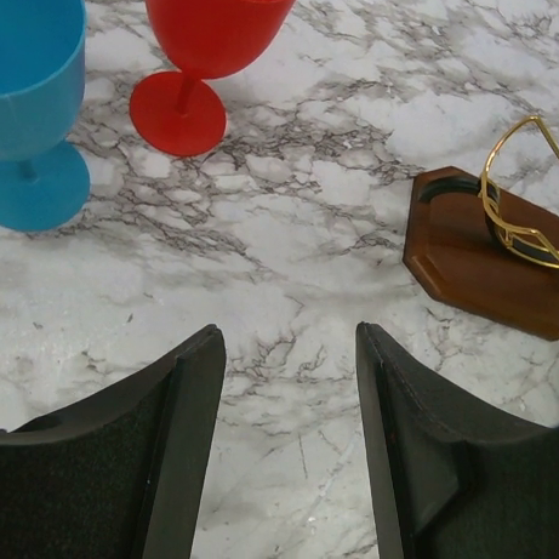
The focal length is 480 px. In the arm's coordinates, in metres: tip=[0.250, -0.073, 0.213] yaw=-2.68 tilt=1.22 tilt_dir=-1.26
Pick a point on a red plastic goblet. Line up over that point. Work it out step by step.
Red plastic goblet: pixel (215, 24)
Going straight down, the gripper lands at: (188, 385)
Offset right in the image: about -0.022 m (measured parallel to the ground, though from here the point appears right of the landing spot)
Offset up in the image: about 0.165 m
Image right, in the arm's axes = (cos(yaw), sin(yaw)) = (cos(-2.68), sin(-2.68)) = (-0.895, -0.445)
Image up, in the arm's axes = (-sin(yaw), cos(yaw)) = (0.445, -0.895)
Move = offset right * image right + offset up * image up = -0.022 * (-0.895, -0.445) + 0.165 * (0.445, -0.895) = (0.093, -0.138) m
Goal = tip + move = (0.250, -0.073) + (0.093, -0.138) = (0.343, -0.211) m
Distance to move = sqrt(0.093^2 + (-0.138)^2) = 0.166 m
Lined up to begin with (within 0.02 m)? 0.166 >= 0.02, so no
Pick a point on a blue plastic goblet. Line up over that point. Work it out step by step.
Blue plastic goblet: pixel (1, 38)
Going straight down, the gripper lands at: (188, 385)
Offset right in the image: about -0.122 m
Offset up in the image: about 0.160 m
Image right, in the arm's axes = (cos(yaw), sin(yaw)) = (cos(-2.68), sin(-2.68)) = (-0.895, -0.445)
Image up, in the arm's axes = (-sin(yaw), cos(yaw)) = (0.445, -0.895)
Move = offset right * image right + offset up * image up = -0.122 * (-0.895, -0.445) + 0.160 * (0.445, -0.895) = (0.180, -0.089) m
Goal = tip + move = (0.250, -0.073) + (0.180, -0.089) = (0.430, -0.162) m
Distance to move = sqrt(0.180^2 + (-0.089)^2) = 0.201 m
Lined up to begin with (within 0.02 m)? 0.201 >= 0.02, so no
